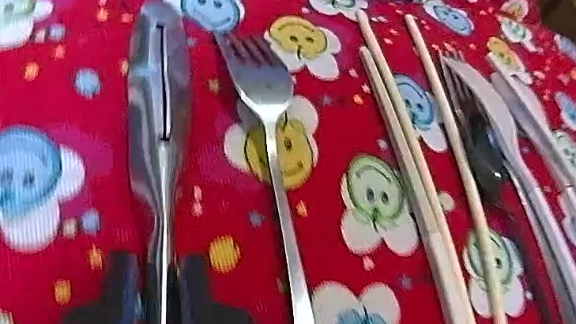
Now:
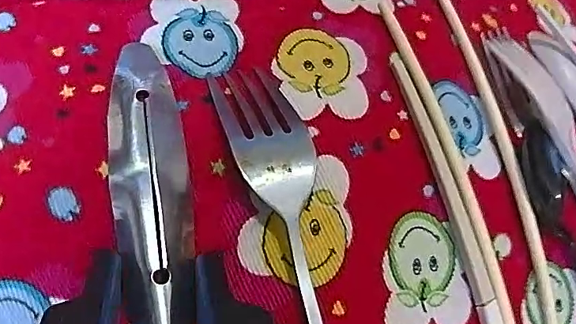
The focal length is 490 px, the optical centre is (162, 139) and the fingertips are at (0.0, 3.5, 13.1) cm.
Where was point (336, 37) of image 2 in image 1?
[318, 27]
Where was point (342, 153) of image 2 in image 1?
[314, 99]
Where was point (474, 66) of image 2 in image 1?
[430, 72]
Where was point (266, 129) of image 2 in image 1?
[256, 62]
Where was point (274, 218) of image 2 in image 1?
[255, 130]
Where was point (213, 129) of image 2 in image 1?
[214, 58]
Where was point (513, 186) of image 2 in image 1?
[457, 161]
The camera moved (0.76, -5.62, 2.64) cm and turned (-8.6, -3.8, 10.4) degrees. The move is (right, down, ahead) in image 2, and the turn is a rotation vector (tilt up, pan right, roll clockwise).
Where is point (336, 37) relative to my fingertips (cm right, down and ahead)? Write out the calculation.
In image 1: (318, 27)
Lens distortion: significant, but it mostly cancels in the depth
Corrected for the turn = (318, 27) rotated by (8.6, 3.8, -10.4) degrees = (332, -89)
Parallax in y = -89 - 37 = -126 px
Pixels from centre = -89 - 139 = -228 px
Depth = (focal length * move down - pixels from centre * move ahead) / parallax = (490 * (-5.62) - (-228) * 2.64) / (-126) = (-2753.8 - (-601.92)) / (-126) = -2151.88 / (-126) = 17.1 cm
Right of the camera ~ 6.5 cm
Down from the camera ~ -3.8 cm
Offset = (right, down, depth) - fingertips = (6.5, -3.8, 17.1) - (0.0, 3.5, 13.1) = (6.5, -7.3, 4.0) cm
Would the fingertips close on that exact spot? no
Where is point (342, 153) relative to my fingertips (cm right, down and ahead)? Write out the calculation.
In image 1: (314, 99)
Lens distortion: small
Corrected for the turn = (314, 99) rotated by (8.6, 3.8, -10.4) degrees = (338, -10)
Parallax in y = -10 - 153 = -163 px
Pixels from centre = -10 - 139 = -149 px
Depth = (focal length * move down - pixels from centre * move ahead) / parallax = (490 * (-5.62) - (-149) * 2.64) / (-163) = (-2753.8 - (-393.36)) / (-163) = -2360.44 / (-163) = 14.5 cm
Right of the camera ~ 5.6 cm
Down from the camera ~ 0.4 cm
Offset = (right, down, depth) - fingertips = (5.6, 0.4, 14.5) - (0.0, 3.5, 13.1) = (5.6, -3.1, 1.4) cm
Would the fingertips close on that exact spot? no
